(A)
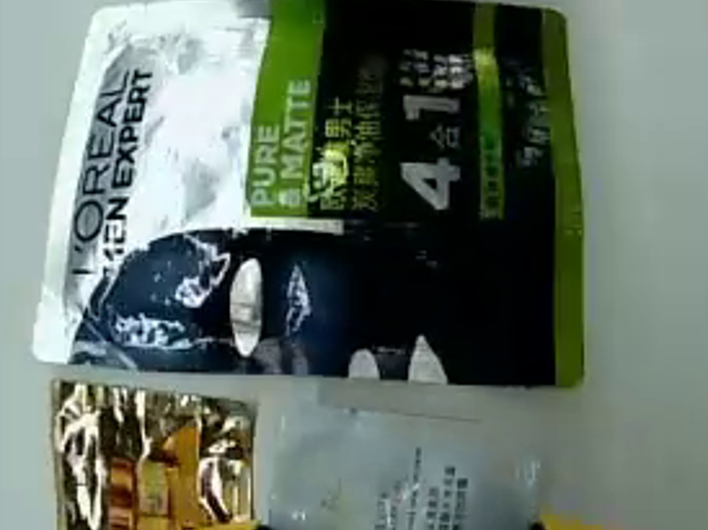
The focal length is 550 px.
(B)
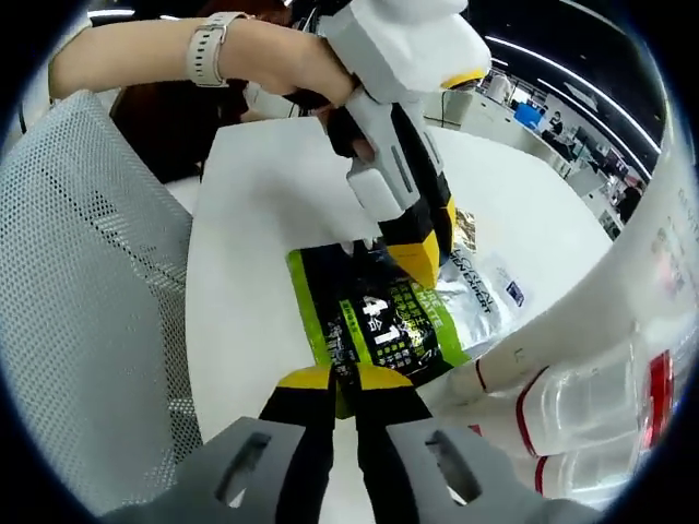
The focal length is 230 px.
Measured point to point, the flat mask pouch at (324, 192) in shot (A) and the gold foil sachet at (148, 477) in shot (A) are 9.4 cm apart.
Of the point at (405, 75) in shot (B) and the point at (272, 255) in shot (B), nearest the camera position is the point at (405, 75) in shot (B).
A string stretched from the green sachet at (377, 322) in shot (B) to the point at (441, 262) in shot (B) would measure 7.9 cm.
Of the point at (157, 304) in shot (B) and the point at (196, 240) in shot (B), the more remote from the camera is the point at (196, 240) in shot (B).
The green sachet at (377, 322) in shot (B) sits 14.2 cm from the camera.
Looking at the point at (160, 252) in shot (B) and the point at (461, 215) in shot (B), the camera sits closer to the point at (160, 252) in shot (B).
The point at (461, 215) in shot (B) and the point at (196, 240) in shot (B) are 26.6 cm apart.
